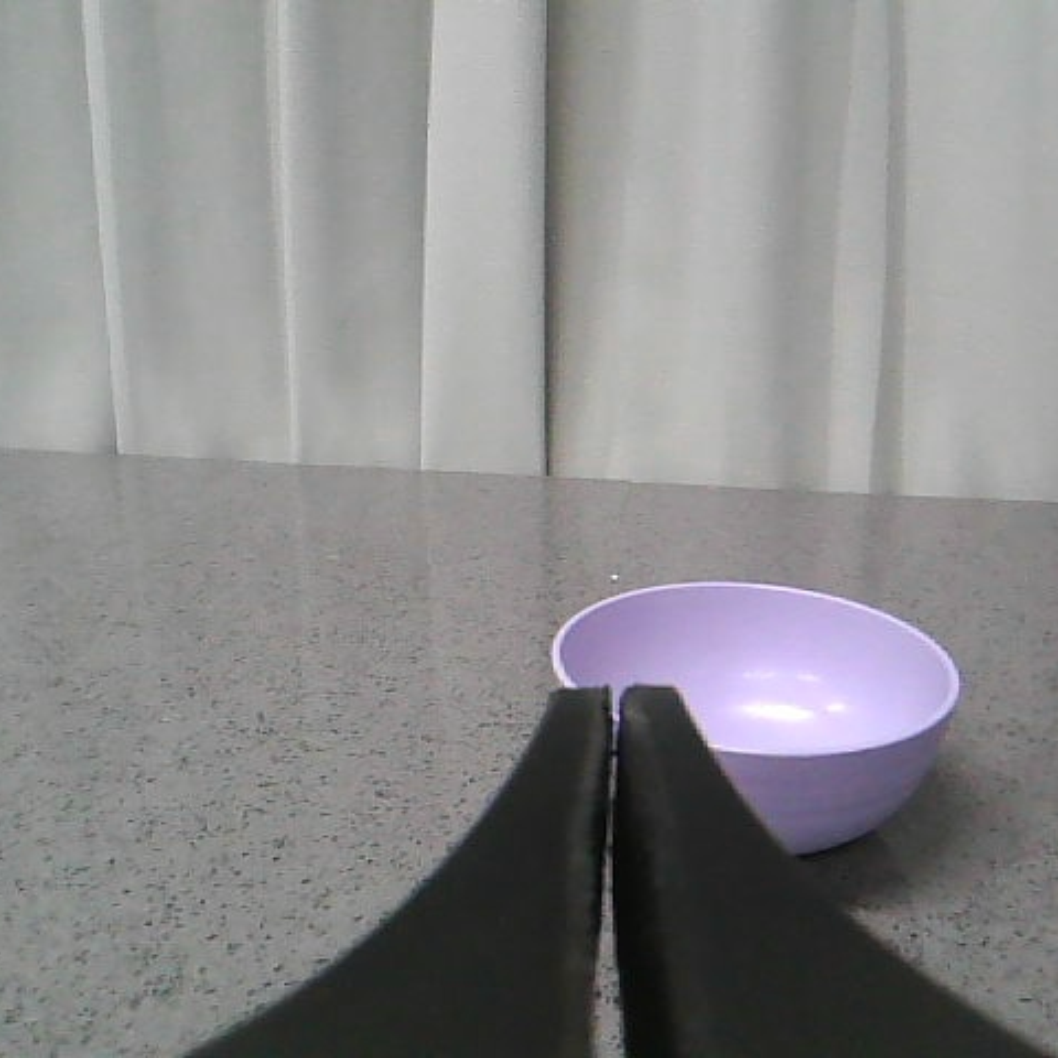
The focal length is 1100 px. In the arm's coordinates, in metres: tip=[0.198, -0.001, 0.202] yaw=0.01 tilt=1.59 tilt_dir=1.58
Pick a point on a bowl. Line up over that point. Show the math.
Bowl: pixel (823, 699)
Where the gripper would land: below the image
Gap right in the image ≈ 0.081 m
Gap up in the image ≈ 0.255 m
Image right, in the arm's axes = (cos(yaw), sin(yaw)) = (cos(0.01), sin(0.01)) = (1.000, 0.010)
Image up, in the arm's axes = (-sin(yaw), cos(yaw)) = (-0.010, 1.000)
Move = gap right * image right + gap up * image up = 0.081 * (1.000, 0.010) + 0.255 * (-0.010, 1.000) = (0.078, 0.256) m
New position = tip + move = (0.198, -0.001) + (0.078, 0.256) = (0.276, 0.255) m
Distance to move = sqrt(0.078^2 + 0.256^2) = 0.268 m
Lined up already (within 0.02 m)? 0.268 >= 0.02, so no
